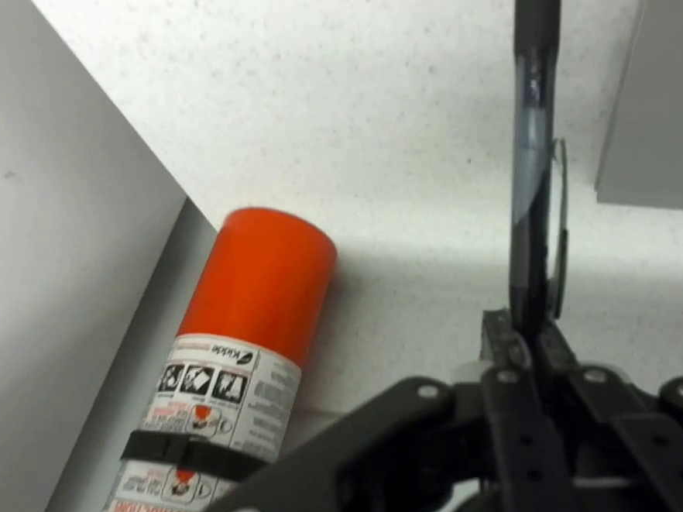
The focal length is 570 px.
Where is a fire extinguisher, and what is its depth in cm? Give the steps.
Pixel: (207, 436)
Edges: (161, 374), (285, 428)
Apparent span = sqrt((285 - 161)**2 + (428 - 374)**2) = 135 px
Actual span ~ 7.7 cm
Depth = focal length * actual span / apparent span = 570 * 7.7 / 135 = 32.5 cm
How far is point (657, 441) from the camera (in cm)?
9.7
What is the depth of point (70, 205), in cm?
36.5
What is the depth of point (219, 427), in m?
0.311
